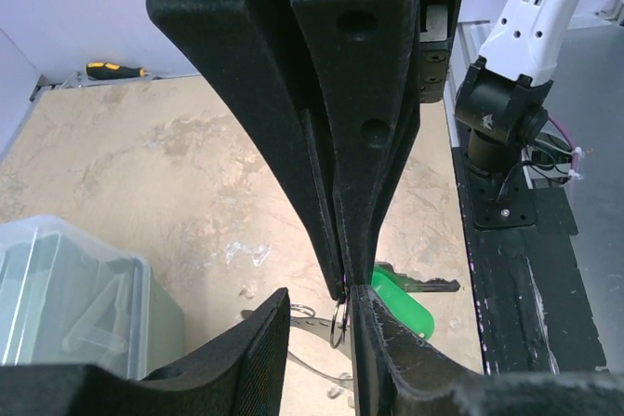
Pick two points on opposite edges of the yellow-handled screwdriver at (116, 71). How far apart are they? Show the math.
Actual span ≈ 10.9 cm
Edges: (86, 71), (145, 71)
Span in the image = 145 − 86 = 59 px
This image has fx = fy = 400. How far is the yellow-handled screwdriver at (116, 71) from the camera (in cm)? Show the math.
Distance from the camera = focal length × actual span ÷ span in the image = 400 × 10.9 ÷ 59 = 73.9 cm
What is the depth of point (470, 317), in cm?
42.2
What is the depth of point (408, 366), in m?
0.079
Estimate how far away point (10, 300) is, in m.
0.256
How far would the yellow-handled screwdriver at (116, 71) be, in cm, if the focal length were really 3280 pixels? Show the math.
Distance from the camera = focal length × actual span ÷ span in the image = 3280 × 10.9 ÷ 59 = 606.0 cm
